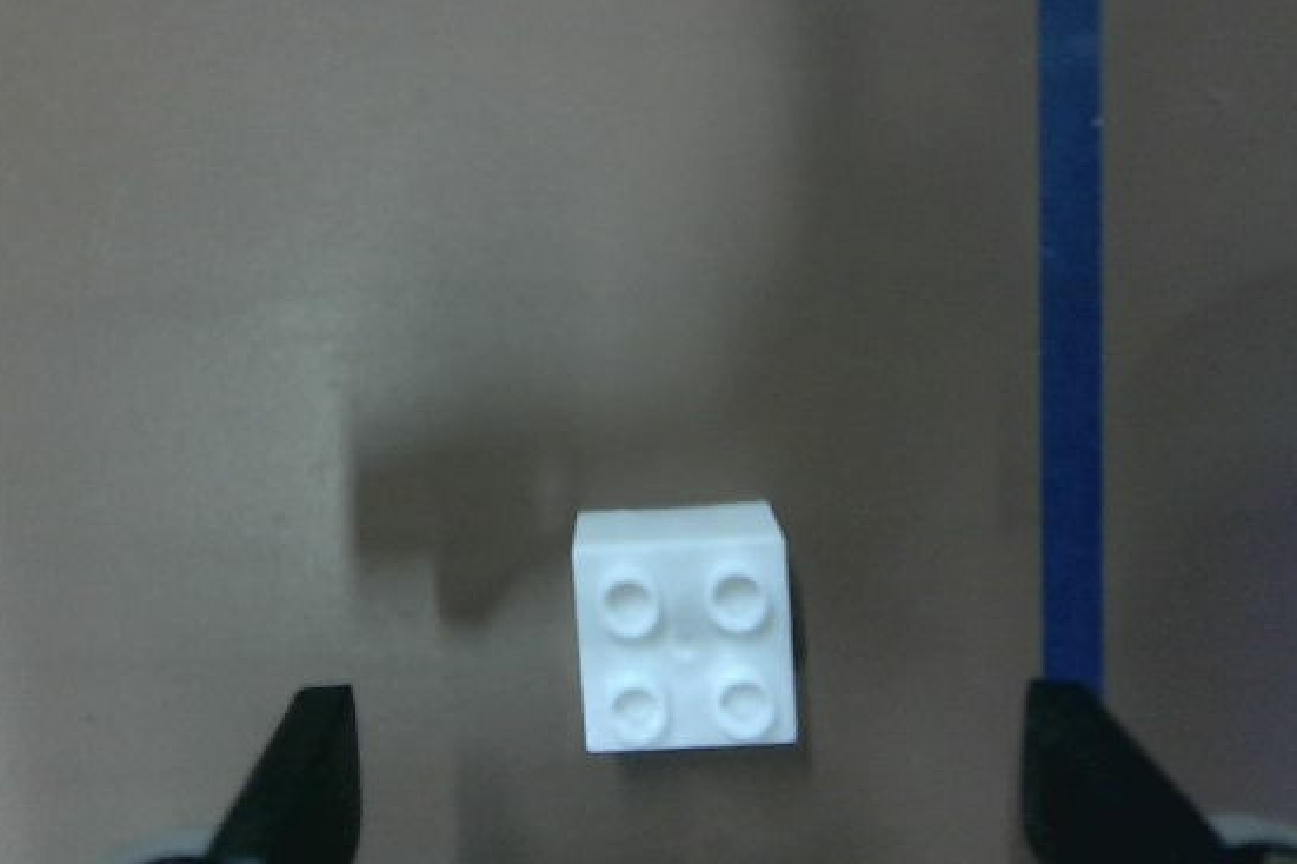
Operator: Is the block at (681, 587) small enough across to fit a 2 cm opening? Reply YES or NO.
Robot: NO
Operator: So how far away from us is the block at (681, 587) in this picture? (Unit: centimeters) Tell me briefly.
Robot: Maybe 15.7 cm.
